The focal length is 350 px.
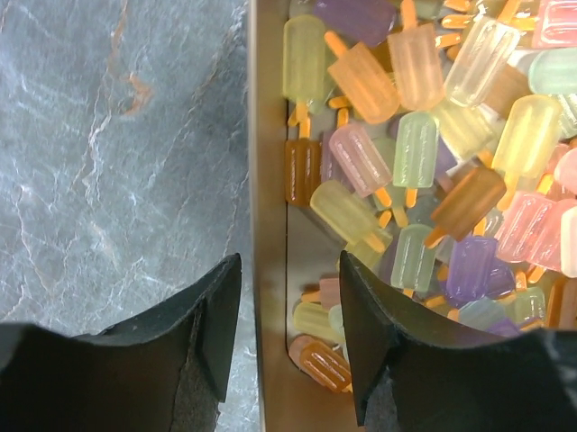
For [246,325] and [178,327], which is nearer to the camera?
[178,327]

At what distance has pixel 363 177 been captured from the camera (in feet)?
0.463

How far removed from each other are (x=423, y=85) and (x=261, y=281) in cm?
9.4

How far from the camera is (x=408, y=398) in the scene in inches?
2.46

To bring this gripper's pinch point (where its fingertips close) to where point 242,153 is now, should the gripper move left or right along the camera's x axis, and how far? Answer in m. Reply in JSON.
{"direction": "left", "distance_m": 0.020}

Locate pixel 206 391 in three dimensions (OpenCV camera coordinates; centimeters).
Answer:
(-2.3, 4.5, 9.1)

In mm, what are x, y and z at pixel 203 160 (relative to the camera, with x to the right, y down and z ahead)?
(-39, -25, 154)

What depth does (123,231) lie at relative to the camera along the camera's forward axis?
0.173m

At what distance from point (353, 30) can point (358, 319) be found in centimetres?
9.9

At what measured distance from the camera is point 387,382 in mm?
75

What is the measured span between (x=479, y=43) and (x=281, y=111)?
0.239 ft

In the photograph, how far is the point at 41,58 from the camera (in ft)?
0.492

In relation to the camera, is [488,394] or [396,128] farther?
[396,128]

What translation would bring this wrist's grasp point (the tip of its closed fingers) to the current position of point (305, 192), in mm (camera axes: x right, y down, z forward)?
(7, -29, 2)

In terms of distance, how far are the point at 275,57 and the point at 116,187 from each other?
0.314ft

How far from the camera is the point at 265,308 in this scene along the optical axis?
0.144 metres

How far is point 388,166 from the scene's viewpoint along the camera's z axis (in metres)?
0.138

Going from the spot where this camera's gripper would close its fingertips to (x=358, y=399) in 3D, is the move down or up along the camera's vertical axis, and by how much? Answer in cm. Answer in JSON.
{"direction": "down", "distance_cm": 3.7}

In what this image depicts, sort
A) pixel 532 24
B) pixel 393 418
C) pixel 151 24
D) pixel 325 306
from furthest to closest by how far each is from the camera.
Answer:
pixel 325 306 → pixel 151 24 → pixel 532 24 → pixel 393 418

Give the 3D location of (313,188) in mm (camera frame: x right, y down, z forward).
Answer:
(8, -12, 150)

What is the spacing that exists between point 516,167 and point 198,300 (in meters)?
0.118

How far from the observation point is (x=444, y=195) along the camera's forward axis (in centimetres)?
13.8

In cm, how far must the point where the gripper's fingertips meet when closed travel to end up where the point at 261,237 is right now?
1.9

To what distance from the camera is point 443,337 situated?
0.067 m

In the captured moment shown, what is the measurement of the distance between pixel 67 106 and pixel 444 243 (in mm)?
173

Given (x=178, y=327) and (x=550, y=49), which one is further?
(x=550, y=49)

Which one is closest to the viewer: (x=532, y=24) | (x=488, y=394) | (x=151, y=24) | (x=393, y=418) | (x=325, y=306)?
(x=488, y=394)
